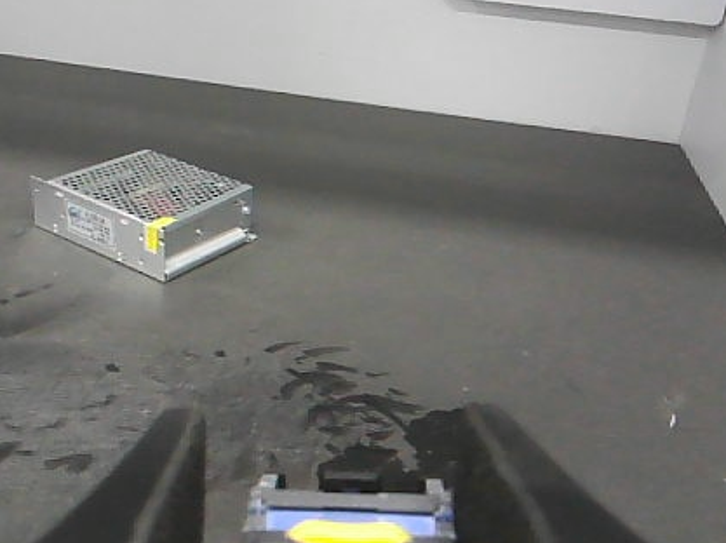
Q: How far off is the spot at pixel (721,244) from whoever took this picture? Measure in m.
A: Depth: 0.71 m.
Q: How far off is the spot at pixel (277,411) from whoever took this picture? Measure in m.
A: Depth: 0.45 m.
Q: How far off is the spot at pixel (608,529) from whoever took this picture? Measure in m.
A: Depth: 0.09 m.
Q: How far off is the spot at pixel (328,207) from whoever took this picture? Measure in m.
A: Depth: 0.70 m.
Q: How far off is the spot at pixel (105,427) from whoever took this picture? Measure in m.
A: Depth: 0.43 m.
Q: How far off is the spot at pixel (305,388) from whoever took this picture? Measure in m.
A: Depth: 0.47 m.
